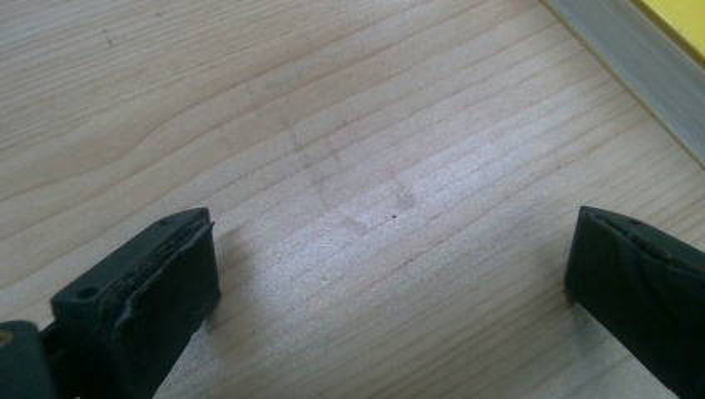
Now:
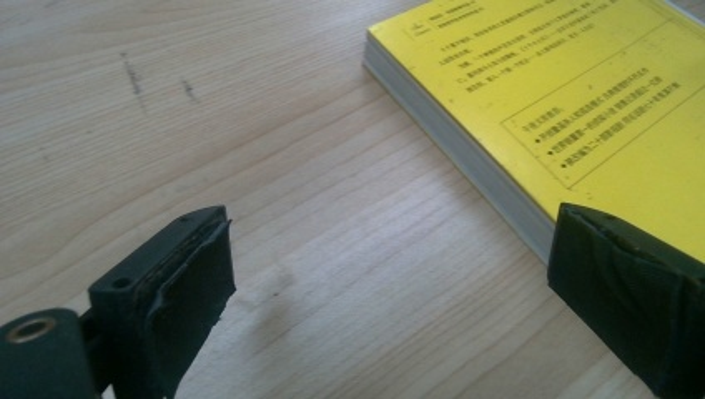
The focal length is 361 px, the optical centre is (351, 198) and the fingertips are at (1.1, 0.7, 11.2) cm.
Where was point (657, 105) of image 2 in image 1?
out of view
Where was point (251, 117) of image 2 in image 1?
[353, 5]
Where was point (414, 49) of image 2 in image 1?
out of view
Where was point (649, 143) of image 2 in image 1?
out of view
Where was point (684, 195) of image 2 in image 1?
out of view
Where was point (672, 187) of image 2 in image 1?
out of view
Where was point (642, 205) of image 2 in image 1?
out of view
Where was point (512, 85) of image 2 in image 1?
out of view
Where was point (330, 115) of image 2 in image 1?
[450, 7]
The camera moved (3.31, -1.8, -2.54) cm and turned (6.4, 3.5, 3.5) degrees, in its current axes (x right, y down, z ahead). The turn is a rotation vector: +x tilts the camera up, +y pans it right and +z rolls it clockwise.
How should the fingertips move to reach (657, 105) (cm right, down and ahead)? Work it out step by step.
In image 1: out of view, so can't triangulate
Depth by eye ≈ 14.5 cm
Right of the camera = (x - centre x) × depth / focal length = (657 - 351) × 14.5 / 361 = 12.3 cm
Down from the camera = (y - centre y) × depth / focal length = (105 - 198) × 14.5 / 361 = -3.7 cm
From the fingertips = (right, down, depth) - fingertips = (12.3, -3.7, 14.5) - (1.1, 0.7, 11.2) = (11.2, -4.4, 3.3) cm
Is that point where the fingertips would close? no
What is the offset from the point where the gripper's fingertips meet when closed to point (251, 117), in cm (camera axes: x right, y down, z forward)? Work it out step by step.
In image 1: (353, 5)
Lens distortion: small
Corrected for the turn = (353, 5) rotated by (-6.4, -3.5, -3.5) degrees = (321, 55)
Shift in x = 321 - 251 = 70 px
Pixels from centre = 321 - 351 = -30 px
Depth = (focal length × move right - pixels from centre × move ahead) / shift = (361 × 3.31 - (-30) × (-2.54)) / 70 = (1194.91 - 76.2) / 70 = 1118.71 / 70 = 16.0 cm
Right of the camera = (x - centre x) × depth / focal length = (251 - 351) × 16.0 / 361 = -4.4 cm
Down from the camera = (y - centre y) × depth / focal length = (117 - 198) × 16.0 / 361 = -3.6 cm
From the fingertips = (right, down, depth) - fingertips = (-4.4, -3.6, 16.0) - (1.1, 0.7, 11.2) = (-5.5, -4.3, 4.8) cm
Is that point where the fingertips would close? no
